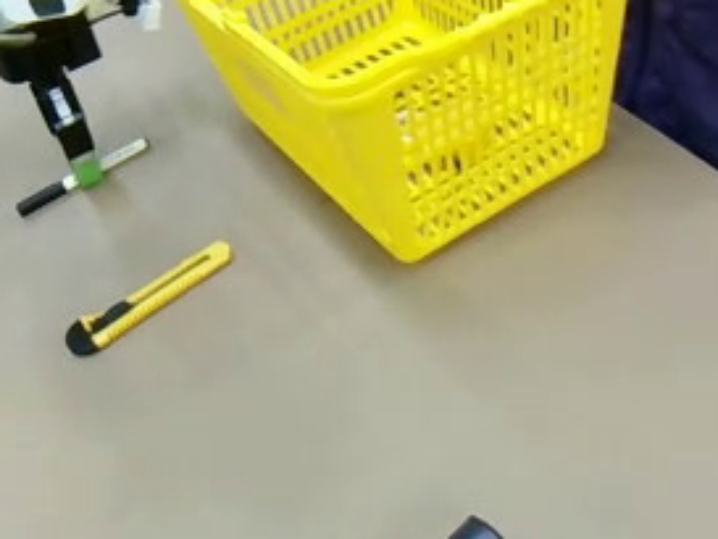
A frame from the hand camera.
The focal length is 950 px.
How much further from the camera does the spot at (303,159) appear to be than the spot at (382,195)? I need it in metres. Answer in a sentence.
Answer: It's 0.119m farther away.
In this image, which is closer: the spot at (48,30) or the spot at (182,511)? Answer in a sentence.
Answer: The spot at (182,511) is nearer the lens.
I need to know which is nearer the camera, the spot at (674,403) or the spot at (327,293). Answer in a sentence.
Answer: That's the spot at (674,403).
Distance, the spot at (566,195) to the spot at (382,195)? I need it in metres. Answer in a sentence.
Answer: That's roughly 0.158m.
Report the depth value at the spot at (566,195). I need it in metres. Answer in a sentence.
Answer: The spot at (566,195) sits about 0.699m away.
